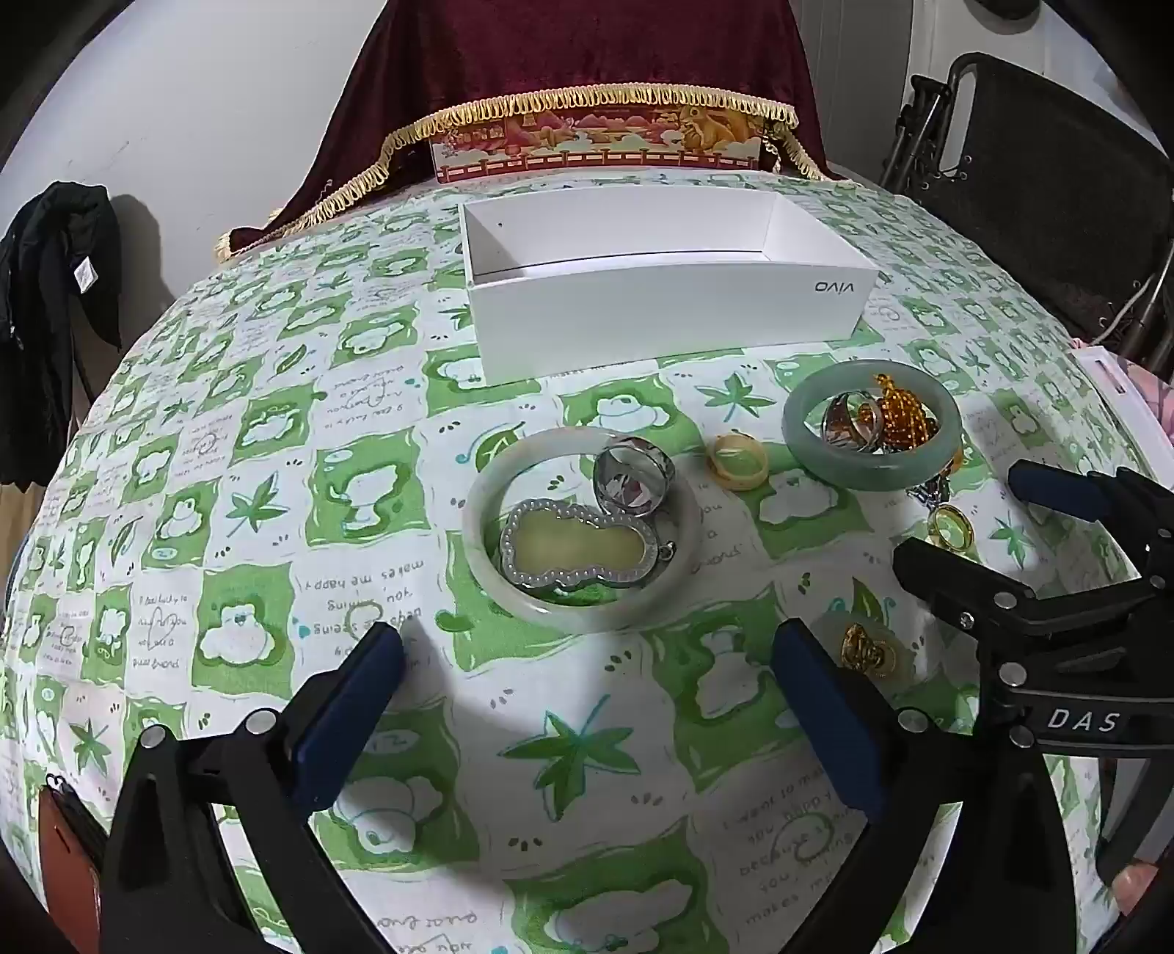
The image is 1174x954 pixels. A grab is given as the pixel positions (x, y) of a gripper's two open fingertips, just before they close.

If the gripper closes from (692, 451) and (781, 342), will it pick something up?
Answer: No

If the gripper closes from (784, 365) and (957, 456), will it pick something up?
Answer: Yes

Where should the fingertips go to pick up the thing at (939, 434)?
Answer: [[791, 363], [957, 492]]

